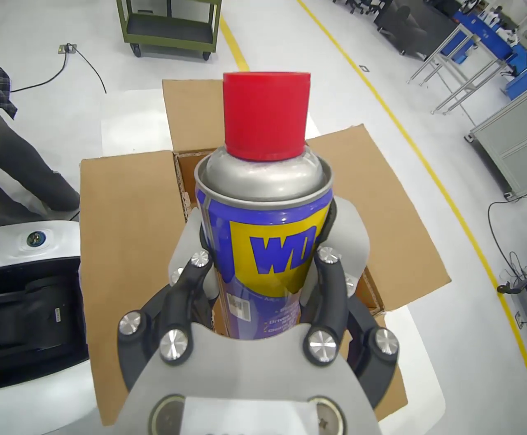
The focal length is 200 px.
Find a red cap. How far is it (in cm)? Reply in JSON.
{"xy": [264, 106], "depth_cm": 6.7}
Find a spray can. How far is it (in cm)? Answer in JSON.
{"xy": [264, 194], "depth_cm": 7.2}
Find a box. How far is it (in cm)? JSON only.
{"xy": [136, 199], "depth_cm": 24.7}
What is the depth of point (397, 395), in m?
0.237
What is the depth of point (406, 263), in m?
0.286
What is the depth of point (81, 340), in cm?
56.3
